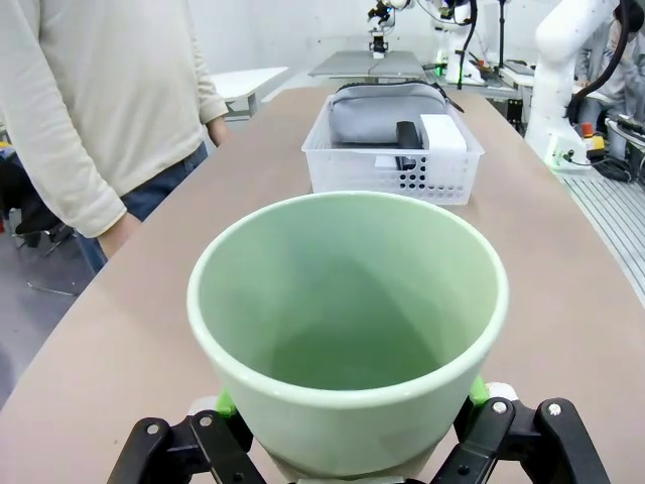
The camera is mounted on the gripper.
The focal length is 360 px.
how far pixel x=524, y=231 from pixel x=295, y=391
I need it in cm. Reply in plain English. As the crow flies, pixel x=524, y=231 to pixel x=295, y=391 is 40.3 centimetres.
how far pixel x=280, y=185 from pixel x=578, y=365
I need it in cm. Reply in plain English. As the crow flies, pixel x=280, y=185 to pixel x=578, y=365 is 42.4 centimetres.
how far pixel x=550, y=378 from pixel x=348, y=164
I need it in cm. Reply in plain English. As the crow flies, pixel x=550, y=378 to pixel x=348, y=164 is 30.8 centimetres.
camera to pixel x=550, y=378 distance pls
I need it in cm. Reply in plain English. From the viewpoint of this photo, pixel x=550, y=378 is 23.4 centimetres away.
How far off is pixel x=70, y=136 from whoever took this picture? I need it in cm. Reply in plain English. From the viewpoint of this photo, pixel x=70, y=136 is 40.1 centimetres away.
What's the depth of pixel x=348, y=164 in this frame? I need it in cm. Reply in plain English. Looking through the camera, pixel x=348, y=164 is about 41.4 centimetres away.
